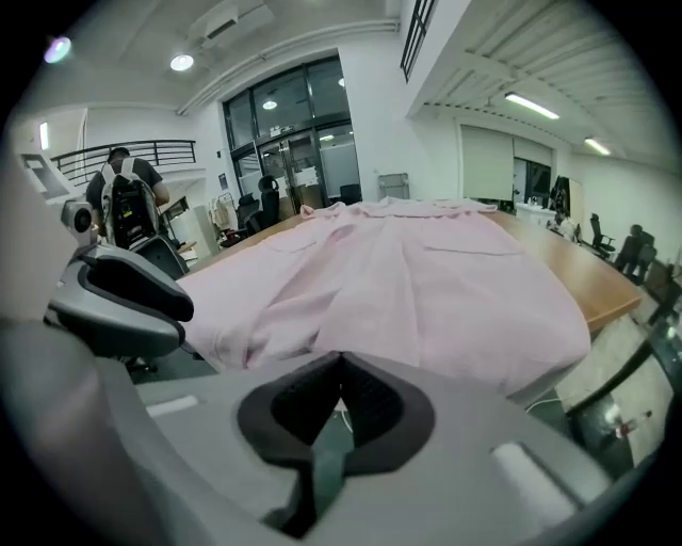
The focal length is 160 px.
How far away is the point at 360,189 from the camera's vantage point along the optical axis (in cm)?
364.0

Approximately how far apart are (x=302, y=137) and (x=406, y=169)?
271.0cm

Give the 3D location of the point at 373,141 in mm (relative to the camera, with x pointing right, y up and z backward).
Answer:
(703, 2932, -2951)

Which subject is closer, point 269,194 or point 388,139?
point 269,194

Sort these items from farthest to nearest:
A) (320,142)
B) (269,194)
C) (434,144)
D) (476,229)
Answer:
(320,142)
(434,144)
(269,194)
(476,229)

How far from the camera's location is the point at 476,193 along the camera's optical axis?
3.11 m

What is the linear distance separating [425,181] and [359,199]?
161.8 cm

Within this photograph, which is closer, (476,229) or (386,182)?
(476,229)

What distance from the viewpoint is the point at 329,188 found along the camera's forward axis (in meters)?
3.96

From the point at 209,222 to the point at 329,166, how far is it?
4.37m

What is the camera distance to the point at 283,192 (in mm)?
4123

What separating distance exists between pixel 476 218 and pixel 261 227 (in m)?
1.74

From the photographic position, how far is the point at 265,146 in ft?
11.46

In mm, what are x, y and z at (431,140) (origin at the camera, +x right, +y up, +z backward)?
(1972, 2944, -2679)

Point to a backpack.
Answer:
(127,203)

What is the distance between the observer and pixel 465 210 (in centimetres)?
39.0

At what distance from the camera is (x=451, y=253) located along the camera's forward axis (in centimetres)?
20.1

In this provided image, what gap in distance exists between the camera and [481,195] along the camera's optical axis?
3101 mm
